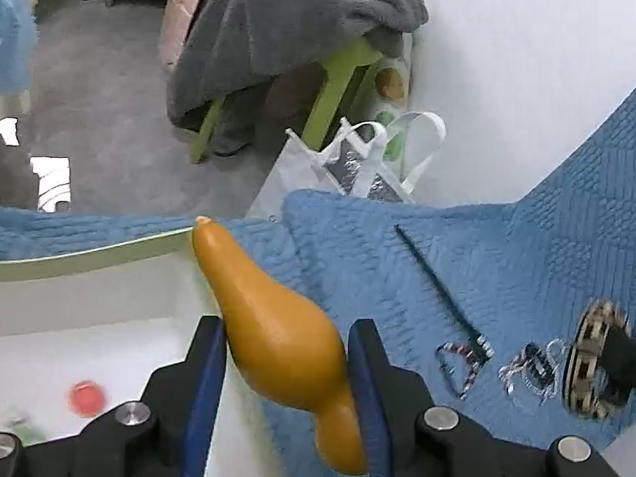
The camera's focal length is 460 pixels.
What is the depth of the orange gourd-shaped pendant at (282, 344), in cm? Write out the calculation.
Actual span ≈ 2.6 cm
Opposite edges: (246, 380), (320, 308)
Apparent span = √((320 - 246)² + (380 - 308)²) = 103 px
Depth = focal length × actual span / apparent span = 460 × 2.6 / 103 = 11.6 cm
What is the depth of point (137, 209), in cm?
90.0
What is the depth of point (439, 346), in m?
0.39
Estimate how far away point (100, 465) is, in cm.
6.2
